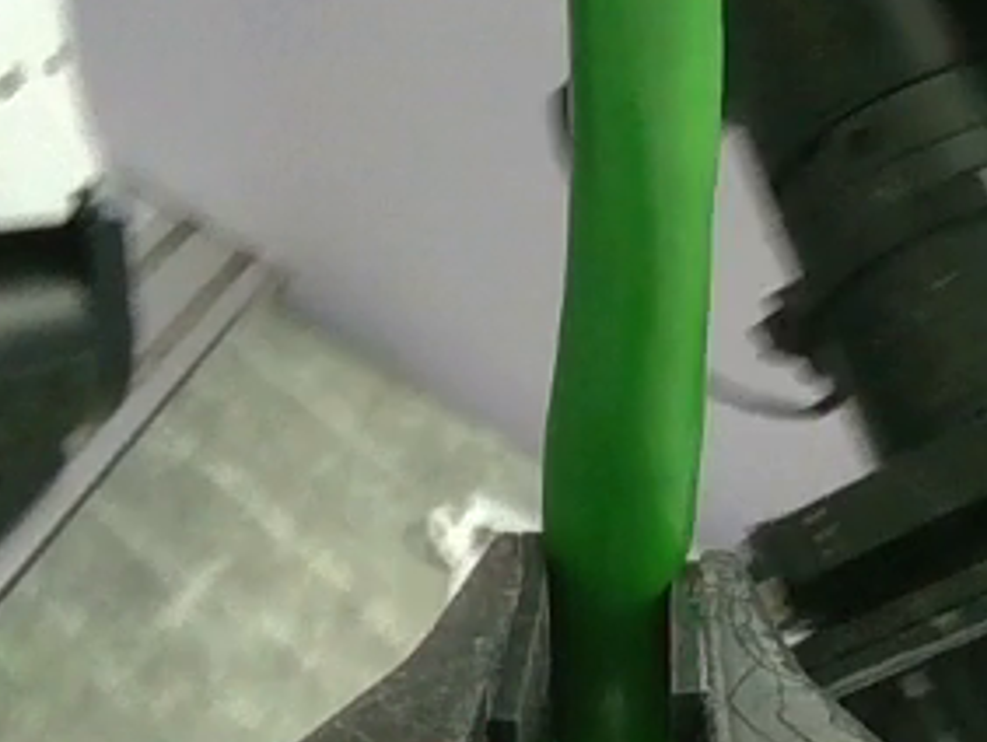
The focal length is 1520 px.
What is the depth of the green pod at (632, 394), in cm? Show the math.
Real size ≈ 1.3 cm
Edge pixels: (552, 392), (706, 396)
Size in the image = √((706 - 552)² + (396 - 392)²) = 154 px
Distance from the camera = focal length · real size / size in the image = 1520 · 1.3 / 154 = 12.8 cm
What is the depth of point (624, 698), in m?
0.134
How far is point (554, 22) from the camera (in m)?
0.654
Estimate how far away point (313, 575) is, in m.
0.595
